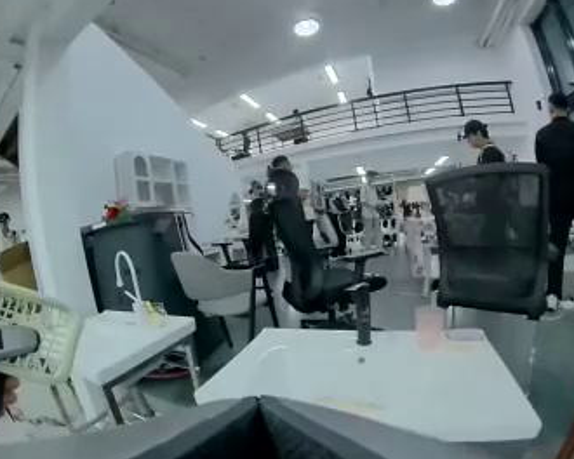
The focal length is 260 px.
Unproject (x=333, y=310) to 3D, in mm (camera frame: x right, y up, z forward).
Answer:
(315, -533, 1693)

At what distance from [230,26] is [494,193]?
20.889ft

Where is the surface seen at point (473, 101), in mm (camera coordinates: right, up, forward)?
(4069, 2869, 5014)

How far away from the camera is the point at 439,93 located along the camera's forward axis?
5.314 m

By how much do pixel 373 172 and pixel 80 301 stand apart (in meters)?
6.065

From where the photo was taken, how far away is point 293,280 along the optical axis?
5.059ft

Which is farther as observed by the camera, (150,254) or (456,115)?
(456,115)

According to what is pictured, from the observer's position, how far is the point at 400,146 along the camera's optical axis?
580.0 cm

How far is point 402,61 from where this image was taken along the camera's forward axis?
18.354 feet

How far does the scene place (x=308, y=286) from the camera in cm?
145.4

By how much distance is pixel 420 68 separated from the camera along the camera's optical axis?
5.466 m

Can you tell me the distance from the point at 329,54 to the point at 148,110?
4759mm

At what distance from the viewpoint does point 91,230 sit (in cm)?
134.2

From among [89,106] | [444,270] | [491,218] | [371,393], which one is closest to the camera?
[371,393]

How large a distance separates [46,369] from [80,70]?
3404 mm

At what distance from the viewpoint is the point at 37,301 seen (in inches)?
7.39

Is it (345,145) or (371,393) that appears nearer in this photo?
(371,393)

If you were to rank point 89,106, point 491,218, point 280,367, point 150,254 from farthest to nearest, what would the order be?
point 89,106
point 150,254
point 491,218
point 280,367

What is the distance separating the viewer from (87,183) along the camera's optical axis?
2247mm

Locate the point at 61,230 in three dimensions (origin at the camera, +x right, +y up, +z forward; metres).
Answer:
(-1.342, 0.038, 1.262)

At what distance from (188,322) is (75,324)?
887 millimetres

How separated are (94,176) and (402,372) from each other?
302.6 centimetres

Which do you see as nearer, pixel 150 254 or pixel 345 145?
pixel 150 254
